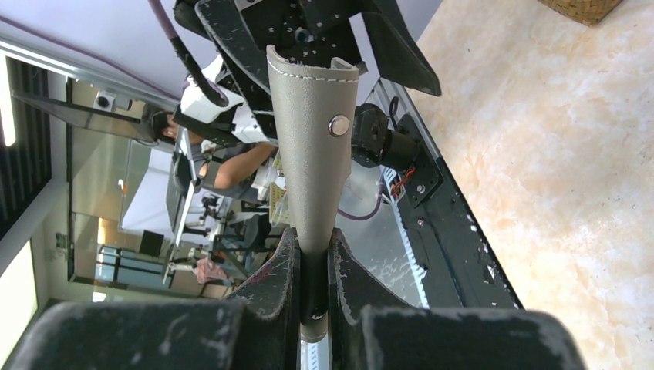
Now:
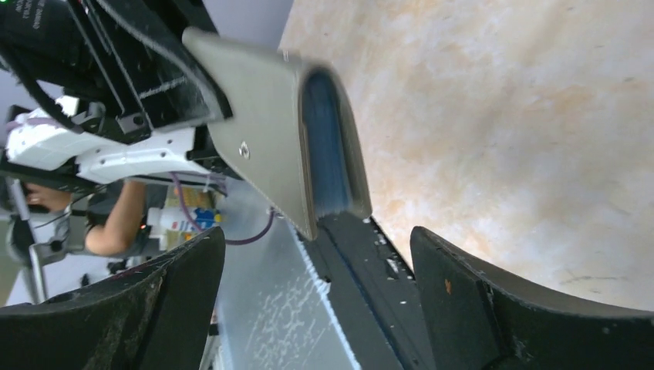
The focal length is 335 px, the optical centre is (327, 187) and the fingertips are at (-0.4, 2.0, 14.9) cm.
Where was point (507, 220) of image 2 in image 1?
[612, 265]
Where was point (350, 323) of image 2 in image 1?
[439, 306]
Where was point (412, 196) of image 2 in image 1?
[523, 220]
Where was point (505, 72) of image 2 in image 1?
[646, 138]
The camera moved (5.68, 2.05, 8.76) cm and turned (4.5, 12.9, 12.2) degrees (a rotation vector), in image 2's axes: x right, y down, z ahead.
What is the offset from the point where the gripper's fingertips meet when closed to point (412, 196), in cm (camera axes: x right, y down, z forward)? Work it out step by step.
Match in image 1: (523, 220)
Lens distortion: small, but the parallax is too slight for a reliable depth
Estimated depth ≈ 31.6 cm
Right of the camera = (x - centre x) · depth / focal length = (412 - 327) · 31.6 / 335 = 8.0 cm
Down from the camera = (y - centre y) · depth / focal length = (196 - 187) · 31.6 / 335 = 0.8 cm
Offset = (right, down, depth) - fingertips = (8.0, 0.8, 31.6) - (-0.4, 2.0, 14.9) = (8.4, -1.2, 16.7) cm
Between the fingers? no
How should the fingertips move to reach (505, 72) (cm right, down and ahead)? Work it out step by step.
Match in image 1: (646, 138)
Lens distortion: small
Without the rotation = (646, 138) rotated by (-4.5, -12.9, -12.2) degrees = (512, 122)
Parallax in y = 122 - 72 = 50 px
Pixels from centre = 122 - 187 = -65 px
Depth = (focal length · move down - pixels from centre · move ahead) / parallax = (335 · 2.05 - (-65) · 8.76) / 50 = (686.75 - (-569.4)) / 50 = 1256.15 / 50 = 25.1 cm
Right of the camera ≈ 13.5 cm
Down from the camera ≈ -8.8 cm
Offset = (right, down, depth) - fingertips = (13.5, -8.8, 25.1) - (-0.4, 2.0, 14.9) = (13.9, -10.8, 10.2) cm
Between the fingers? no
